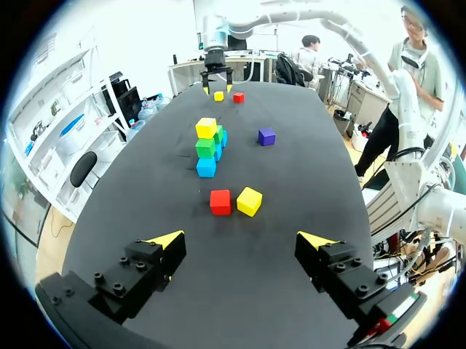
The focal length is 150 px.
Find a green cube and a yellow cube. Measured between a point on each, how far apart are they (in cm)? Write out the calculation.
Green cube: pixel (204, 145), depth ≈ 27.5 cm
Yellow cube: pixel (248, 201), depth ≈ 23.5 cm
Offset in the image plane ≈ 12.4 cm
Depth offset = 27.5 - 23.5 = 4.0 cm
Total distance = sqrt(offset in the image plane^2 + depth offset^2) = sqrt(12.4^2 + 4.0^2) = 13.0 cm
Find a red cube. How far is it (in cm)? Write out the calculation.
Pixel: (220, 203)
Edge pixels: (220, 190), (220, 214)
Span in the image = 214 - 190 = 24 px
Physical span ≈ 4.0 cm
Depth = focal length * physical span / span in the image = 150 * 4.0 / 24 = 25.0 cm
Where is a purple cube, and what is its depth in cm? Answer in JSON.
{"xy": [266, 134], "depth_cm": 34.4}
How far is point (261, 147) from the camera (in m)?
0.36
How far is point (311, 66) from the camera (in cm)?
139.3
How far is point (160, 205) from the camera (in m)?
0.27
